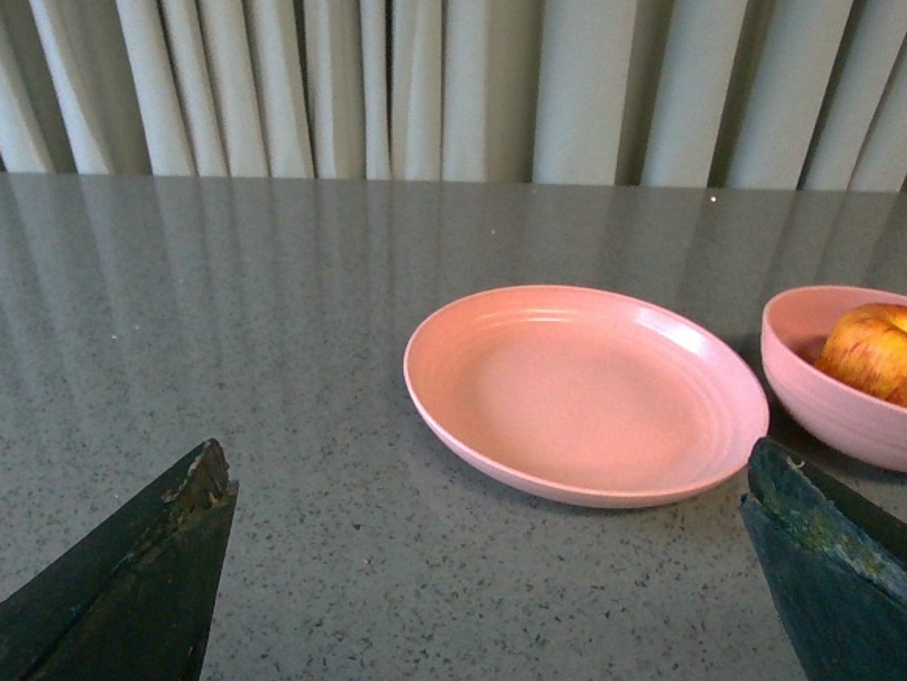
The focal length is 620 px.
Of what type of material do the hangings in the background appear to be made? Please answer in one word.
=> Fabric
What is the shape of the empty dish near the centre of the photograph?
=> The empty dish is round and shallow.
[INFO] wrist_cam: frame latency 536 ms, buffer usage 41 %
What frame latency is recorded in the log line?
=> The recorded frame latency is 536 ms.
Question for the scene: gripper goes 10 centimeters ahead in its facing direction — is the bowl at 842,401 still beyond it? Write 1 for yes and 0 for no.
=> 1
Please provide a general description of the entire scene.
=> A shallow pink dish rests on a speckled grey surface, and to its right a deeper pink bowl holds a red and yellow fruit that resembles an apple. Pale pleated curtains hang in the background. Two dark, worn gripper fingers extend into view from the lower corners.
